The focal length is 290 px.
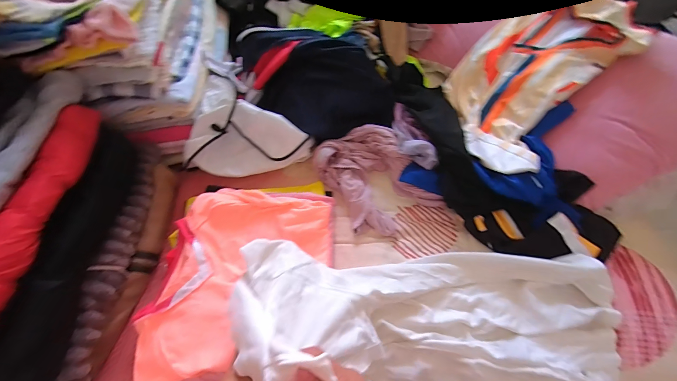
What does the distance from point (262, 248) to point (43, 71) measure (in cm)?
51.2

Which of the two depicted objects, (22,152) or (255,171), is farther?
(255,171)

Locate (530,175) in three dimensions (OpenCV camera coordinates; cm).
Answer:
(35.6, -2.8, 53.7)

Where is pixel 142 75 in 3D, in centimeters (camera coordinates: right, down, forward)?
(-37.2, -21.9, 54.9)

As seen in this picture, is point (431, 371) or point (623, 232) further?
point (623, 232)

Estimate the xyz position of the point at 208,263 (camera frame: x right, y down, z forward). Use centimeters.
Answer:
(-25.1, 14.1, 55.8)

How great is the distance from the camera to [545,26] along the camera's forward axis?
641mm

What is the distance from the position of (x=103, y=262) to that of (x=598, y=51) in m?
1.013

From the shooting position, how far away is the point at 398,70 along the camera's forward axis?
773mm

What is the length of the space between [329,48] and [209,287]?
1.866 ft

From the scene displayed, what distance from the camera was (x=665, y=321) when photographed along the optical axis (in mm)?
483

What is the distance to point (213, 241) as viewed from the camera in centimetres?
57.9

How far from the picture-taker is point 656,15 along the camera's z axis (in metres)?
1.143

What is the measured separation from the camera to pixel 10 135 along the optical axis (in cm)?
46.5

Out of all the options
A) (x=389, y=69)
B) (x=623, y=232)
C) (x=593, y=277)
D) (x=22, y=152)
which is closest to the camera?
(x=22, y=152)

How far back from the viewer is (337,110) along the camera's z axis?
673 mm

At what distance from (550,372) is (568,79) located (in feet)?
1.718

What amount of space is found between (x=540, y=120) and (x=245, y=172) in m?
0.639

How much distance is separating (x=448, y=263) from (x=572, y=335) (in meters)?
0.214

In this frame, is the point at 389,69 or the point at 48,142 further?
the point at 389,69

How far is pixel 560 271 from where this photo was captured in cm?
49.9

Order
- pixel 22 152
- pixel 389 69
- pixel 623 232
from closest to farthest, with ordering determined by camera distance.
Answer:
pixel 22 152 → pixel 623 232 → pixel 389 69

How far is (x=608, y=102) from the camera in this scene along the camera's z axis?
1.813ft
